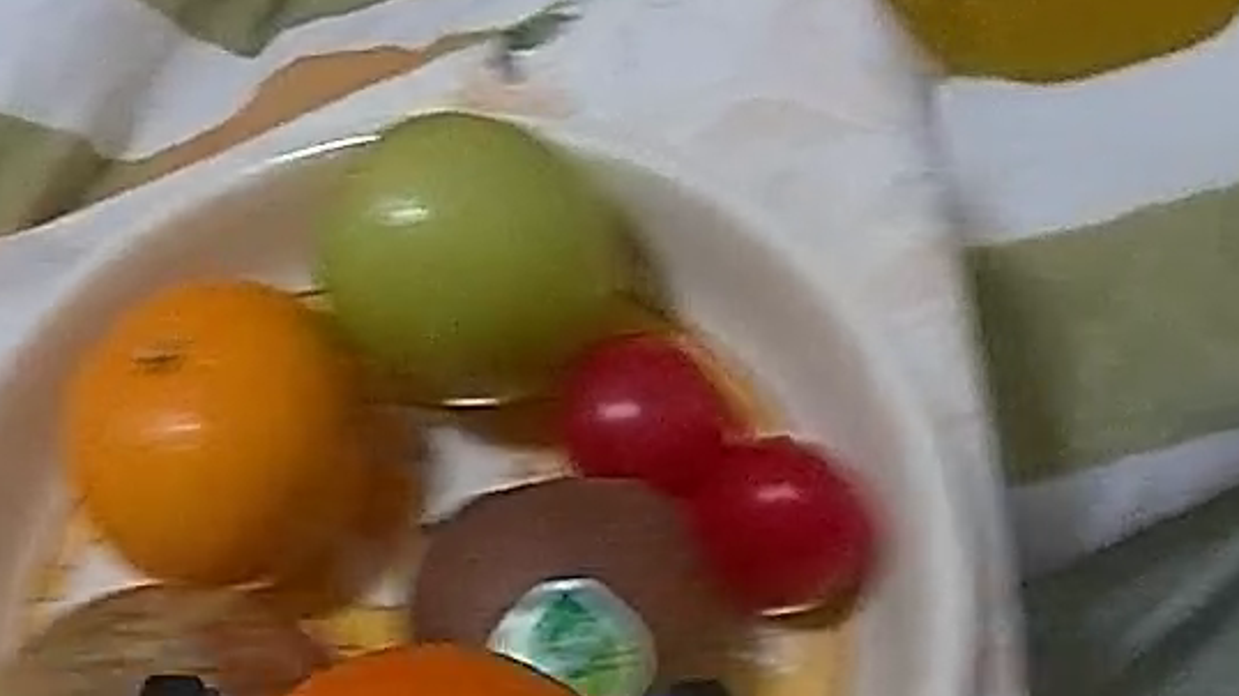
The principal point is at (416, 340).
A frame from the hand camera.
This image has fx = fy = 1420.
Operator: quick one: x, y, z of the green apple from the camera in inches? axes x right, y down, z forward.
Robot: (0.3, -0.8, 9.4)
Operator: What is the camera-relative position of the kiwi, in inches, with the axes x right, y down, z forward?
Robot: (0.8, 1.2, 8.4)
